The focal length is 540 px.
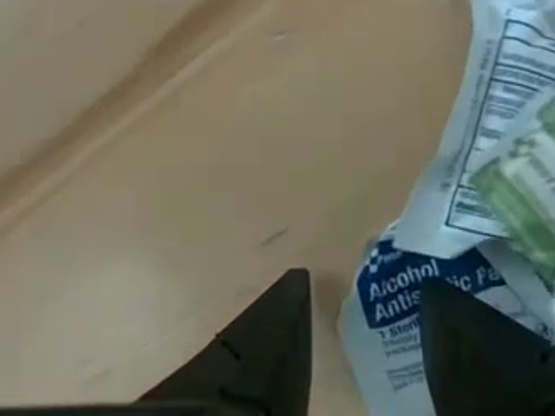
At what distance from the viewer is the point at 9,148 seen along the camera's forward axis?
11.5 centimetres

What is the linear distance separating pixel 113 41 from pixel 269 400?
75 mm

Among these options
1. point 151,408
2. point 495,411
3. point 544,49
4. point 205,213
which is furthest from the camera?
point 205,213

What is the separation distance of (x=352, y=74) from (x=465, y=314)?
48 millimetres

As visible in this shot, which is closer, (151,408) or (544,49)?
(151,408)

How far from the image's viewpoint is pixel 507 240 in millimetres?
101

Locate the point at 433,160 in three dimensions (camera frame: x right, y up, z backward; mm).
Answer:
(31, 9, -104)

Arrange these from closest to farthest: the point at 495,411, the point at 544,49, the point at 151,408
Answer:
the point at 151,408 → the point at 495,411 → the point at 544,49

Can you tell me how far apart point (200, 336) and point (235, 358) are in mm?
54

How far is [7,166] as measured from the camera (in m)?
0.116

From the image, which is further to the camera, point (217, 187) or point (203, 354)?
point (217, 187)

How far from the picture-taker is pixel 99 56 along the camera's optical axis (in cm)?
10.6

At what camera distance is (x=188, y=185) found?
0.112 m

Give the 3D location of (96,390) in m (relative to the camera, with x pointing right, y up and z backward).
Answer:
(-0.042, -0.043, -0.132)

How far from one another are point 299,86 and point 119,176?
41mm

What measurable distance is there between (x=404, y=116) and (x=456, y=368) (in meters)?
0.047

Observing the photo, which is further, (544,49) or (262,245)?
(262,245)

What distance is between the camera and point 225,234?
115mm

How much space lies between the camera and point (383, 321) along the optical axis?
115 mm

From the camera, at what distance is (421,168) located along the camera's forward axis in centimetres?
10.5

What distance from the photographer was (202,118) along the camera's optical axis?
4.23 inches

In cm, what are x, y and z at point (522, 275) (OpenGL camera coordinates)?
(4.8, -1.3, -10.2)

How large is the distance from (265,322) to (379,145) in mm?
43
